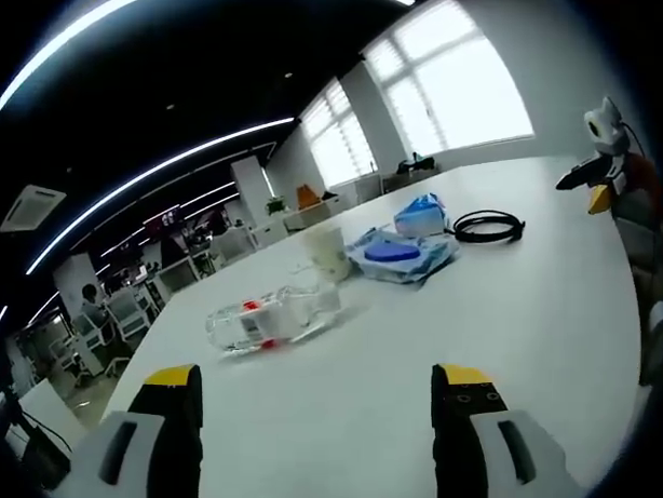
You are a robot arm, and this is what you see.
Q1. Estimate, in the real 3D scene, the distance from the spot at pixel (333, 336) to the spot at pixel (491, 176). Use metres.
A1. As the crow flies, the spot at pixel (333, 336) to the spot at pixel (491, 176) is 0.993 m.

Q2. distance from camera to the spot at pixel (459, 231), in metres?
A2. The depth of the spot at pixel (459, 231) is 0.339 m.

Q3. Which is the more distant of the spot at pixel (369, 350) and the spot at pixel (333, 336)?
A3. As for the spot at pixel (369, 350) and the spot at pixel (333, 336), the farther away is the spot at pixel (333, 336).

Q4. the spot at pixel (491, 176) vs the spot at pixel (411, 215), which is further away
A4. Of the spot at pixel (491, 176) and the spot at pixel (411, 215), the more remote from the camera is the spot at pixel (491, 176).

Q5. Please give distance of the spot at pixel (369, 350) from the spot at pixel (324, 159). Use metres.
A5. In the real scene, the spot at pixel (369, 350) and the spot at pixel (324, 159) are separated by 4.615 m, point to point.

